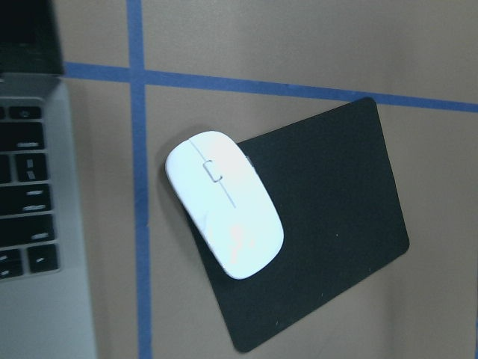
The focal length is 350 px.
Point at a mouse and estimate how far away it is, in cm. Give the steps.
Location: (225, 204)
Opposite edges: (188, 138), (266, 265)
Size in pixels = √((266 - 188)² + (265 - 138)²) = 149 px
Actual size ≈ 11.1 cm
Depth = focal length × actual size / size in pixels = 350 × 11.1 / 149 = 26.1 cm
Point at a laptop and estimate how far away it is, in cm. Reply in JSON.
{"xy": [33, 225], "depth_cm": 21.0}
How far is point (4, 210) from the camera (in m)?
0.203
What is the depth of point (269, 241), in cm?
26.2
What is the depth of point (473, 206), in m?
0.404
